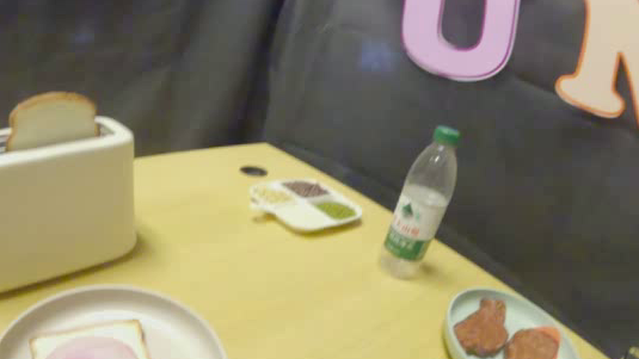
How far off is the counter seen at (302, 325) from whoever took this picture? ~38.6cm
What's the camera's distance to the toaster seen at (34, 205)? ~30.0cm
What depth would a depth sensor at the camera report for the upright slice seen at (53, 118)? ~30.6cm
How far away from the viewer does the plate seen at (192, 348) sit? ~29.4cm
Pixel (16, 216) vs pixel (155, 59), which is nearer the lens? pixel (16, 216)
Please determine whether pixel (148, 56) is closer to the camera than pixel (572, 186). no
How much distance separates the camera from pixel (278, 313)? ~39.5cm
